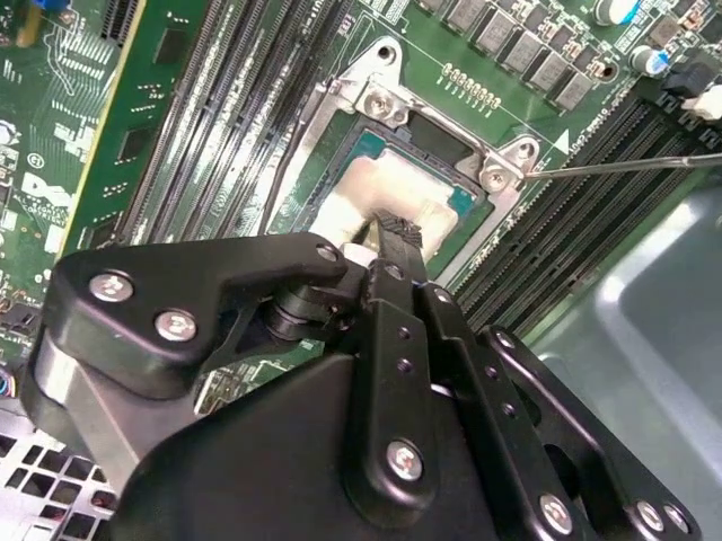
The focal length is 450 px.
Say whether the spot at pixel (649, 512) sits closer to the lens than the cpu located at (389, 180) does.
Yes

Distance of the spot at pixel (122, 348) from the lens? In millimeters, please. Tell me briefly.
The spot at pixel (122, 348) sits about 62 millimeters away.

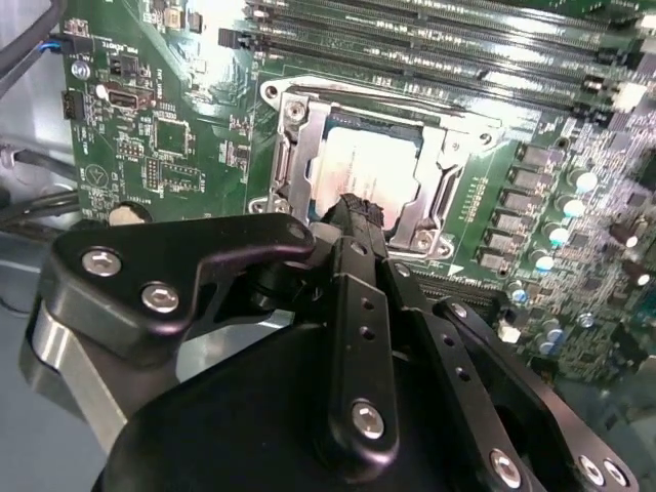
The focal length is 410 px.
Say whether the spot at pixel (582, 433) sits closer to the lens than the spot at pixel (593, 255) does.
Yes

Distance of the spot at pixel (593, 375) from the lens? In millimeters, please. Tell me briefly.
The spot at pixel (593, 375) sits about 225 millimeters away.

